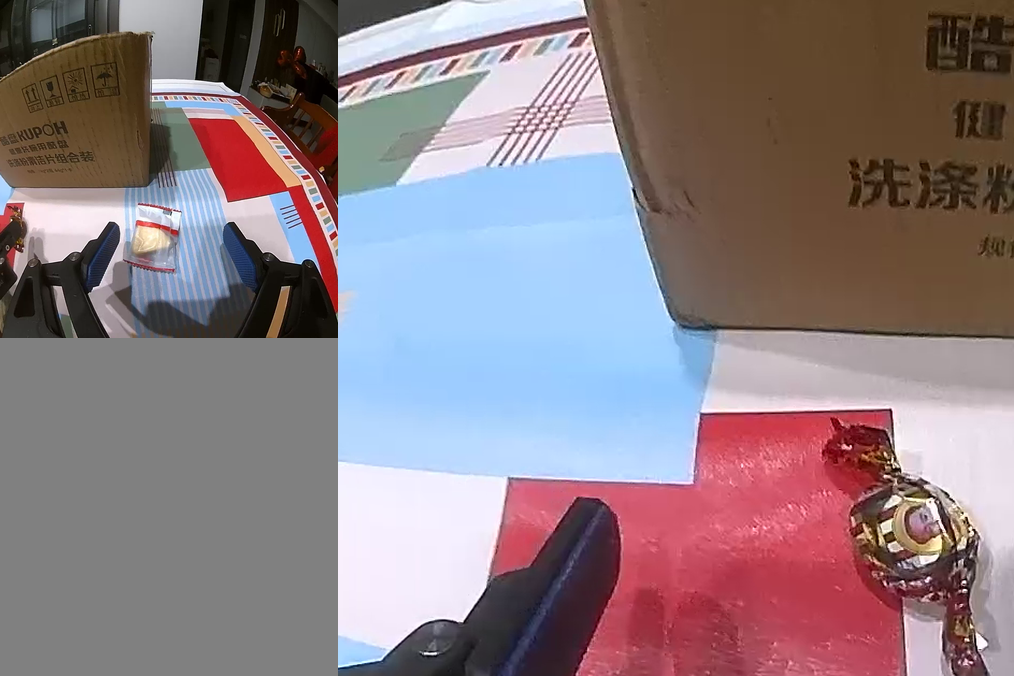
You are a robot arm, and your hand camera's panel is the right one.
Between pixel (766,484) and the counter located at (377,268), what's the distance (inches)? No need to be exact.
7 in
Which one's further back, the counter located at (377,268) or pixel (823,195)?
The counter located at (377,268)
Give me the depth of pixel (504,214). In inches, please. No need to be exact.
10 in
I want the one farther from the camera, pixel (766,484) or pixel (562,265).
Pixel (562,265)
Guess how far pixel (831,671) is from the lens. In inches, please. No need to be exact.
5 in
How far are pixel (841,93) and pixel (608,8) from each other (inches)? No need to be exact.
2 in
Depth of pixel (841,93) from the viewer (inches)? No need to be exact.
5 in
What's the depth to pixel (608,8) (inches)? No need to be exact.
5 in
